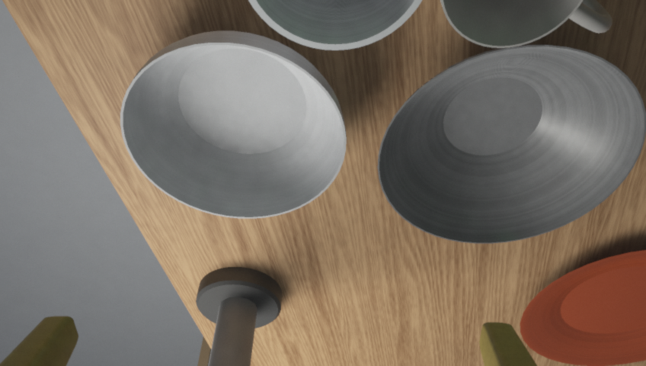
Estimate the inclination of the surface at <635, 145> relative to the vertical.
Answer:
26°
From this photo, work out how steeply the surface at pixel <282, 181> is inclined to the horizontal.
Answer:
52°
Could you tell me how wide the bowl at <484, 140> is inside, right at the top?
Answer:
18cm
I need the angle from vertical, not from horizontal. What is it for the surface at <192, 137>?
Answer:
56°
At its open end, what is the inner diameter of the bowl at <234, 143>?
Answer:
15cm
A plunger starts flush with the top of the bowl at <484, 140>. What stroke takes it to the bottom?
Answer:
5cm
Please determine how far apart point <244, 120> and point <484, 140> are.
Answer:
19cm
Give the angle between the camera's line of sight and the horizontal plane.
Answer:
46°
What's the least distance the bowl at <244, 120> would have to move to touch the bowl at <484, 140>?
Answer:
2cm
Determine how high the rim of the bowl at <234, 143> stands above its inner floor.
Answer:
4cm
